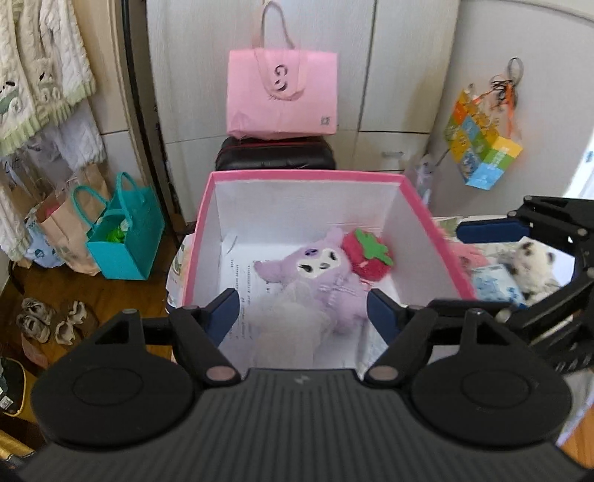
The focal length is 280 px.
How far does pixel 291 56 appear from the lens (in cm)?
67.4

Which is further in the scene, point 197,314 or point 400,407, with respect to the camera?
point 197,314

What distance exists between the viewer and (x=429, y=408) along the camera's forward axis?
44mm

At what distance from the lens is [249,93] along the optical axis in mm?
694

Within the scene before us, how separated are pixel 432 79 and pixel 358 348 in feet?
3.341

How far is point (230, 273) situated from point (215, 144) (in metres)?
0.719

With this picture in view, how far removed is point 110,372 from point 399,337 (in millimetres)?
82

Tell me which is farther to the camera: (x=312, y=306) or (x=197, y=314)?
(x=312, y=306)

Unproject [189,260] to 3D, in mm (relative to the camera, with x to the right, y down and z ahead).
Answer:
(-75, 22, 177)

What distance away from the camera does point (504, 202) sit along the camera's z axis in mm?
669

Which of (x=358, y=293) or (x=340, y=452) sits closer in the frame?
(x=340, y=452)

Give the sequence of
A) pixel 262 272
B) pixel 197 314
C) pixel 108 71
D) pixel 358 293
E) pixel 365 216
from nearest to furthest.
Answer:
1. pixel 197 314
2. pixel 358 293
3. pixel 262 272
4. pixel 365 216
5. pixel 108 71

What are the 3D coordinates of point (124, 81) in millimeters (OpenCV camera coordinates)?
(-635, -532, 747)

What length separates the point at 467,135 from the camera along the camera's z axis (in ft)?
2.288

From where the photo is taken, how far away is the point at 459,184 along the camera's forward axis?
899 mm

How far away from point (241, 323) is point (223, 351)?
0.036 meters

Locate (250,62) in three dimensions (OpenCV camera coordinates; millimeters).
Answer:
(-138, -465, 668)

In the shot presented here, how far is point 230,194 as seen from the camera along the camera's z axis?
27.6cm

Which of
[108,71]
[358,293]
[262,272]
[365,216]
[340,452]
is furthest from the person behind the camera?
[108,71]

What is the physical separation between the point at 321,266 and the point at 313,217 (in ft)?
0.200

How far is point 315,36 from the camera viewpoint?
0.700 metres

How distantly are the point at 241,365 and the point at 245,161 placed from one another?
2.032ft

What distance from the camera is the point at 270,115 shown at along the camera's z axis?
2.373ft
